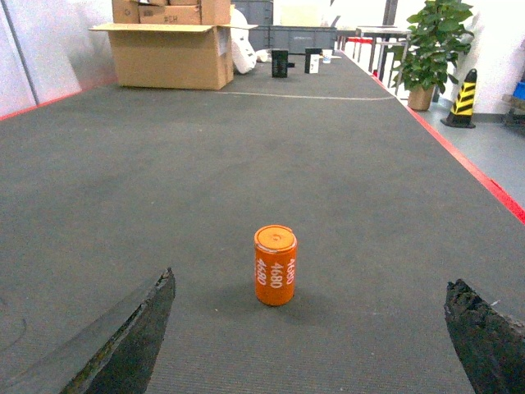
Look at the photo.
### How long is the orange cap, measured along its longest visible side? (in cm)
~9.0 centimeters.

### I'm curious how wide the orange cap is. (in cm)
~4.3 centimeters.

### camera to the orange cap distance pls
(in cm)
~33.5 centimeters.

